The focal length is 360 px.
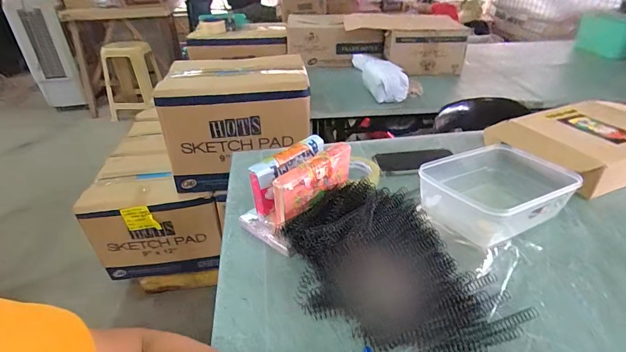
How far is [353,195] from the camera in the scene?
54.8cm

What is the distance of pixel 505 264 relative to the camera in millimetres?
513

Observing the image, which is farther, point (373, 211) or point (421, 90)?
point (421, 90)

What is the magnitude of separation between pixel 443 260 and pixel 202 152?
972 millimetres

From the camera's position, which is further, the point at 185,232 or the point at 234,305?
the point at 185,232

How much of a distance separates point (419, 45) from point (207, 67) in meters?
0.949

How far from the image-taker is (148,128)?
1.860m

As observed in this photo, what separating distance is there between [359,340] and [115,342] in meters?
0.255

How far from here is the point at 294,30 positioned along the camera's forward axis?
180.4cm

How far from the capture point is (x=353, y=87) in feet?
5.060

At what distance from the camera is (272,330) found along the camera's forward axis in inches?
17.44

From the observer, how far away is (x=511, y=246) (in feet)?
1.766

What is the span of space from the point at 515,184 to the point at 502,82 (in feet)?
3.501

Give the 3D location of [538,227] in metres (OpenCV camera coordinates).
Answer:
(0.363, 0.082, 0.583)

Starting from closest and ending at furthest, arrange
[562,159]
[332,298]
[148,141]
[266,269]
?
[332,298] → [266,269] → [562,159] → [148,141]

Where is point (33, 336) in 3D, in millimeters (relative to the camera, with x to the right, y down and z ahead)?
(-192, 110, 249)

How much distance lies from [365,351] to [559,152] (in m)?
0.519

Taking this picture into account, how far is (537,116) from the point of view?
0.805m

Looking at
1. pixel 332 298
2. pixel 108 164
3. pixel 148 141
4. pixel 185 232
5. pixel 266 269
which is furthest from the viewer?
pixel 148 141

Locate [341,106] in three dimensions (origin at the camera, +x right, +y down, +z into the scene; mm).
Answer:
(104, -255, 1341)

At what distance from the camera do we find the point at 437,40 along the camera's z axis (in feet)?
5.377

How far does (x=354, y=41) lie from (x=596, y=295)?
152.3 centimetres

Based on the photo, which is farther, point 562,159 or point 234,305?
point 562,159
